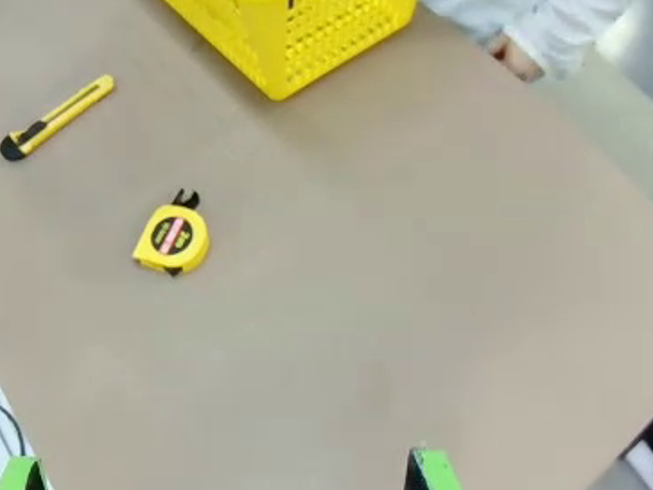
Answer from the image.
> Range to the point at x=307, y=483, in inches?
19.6 in
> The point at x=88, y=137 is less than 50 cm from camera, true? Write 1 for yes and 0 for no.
0
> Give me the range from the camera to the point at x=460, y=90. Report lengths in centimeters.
63.2 cm
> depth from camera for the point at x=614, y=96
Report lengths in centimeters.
170.9 cm
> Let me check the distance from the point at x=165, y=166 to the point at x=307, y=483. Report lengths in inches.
13.8 in
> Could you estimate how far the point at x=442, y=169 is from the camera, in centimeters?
60.0 cm
